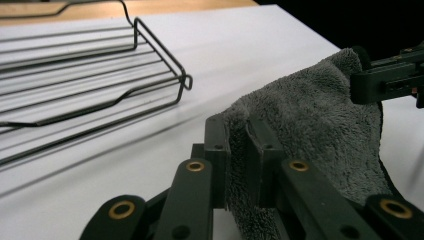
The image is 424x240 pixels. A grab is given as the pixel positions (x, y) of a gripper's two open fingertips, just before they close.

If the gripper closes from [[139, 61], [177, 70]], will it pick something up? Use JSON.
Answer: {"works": true}

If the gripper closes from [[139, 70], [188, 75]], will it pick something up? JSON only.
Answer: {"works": true}

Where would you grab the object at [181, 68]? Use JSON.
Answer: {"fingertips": [[141, 63], [174, 67]]}

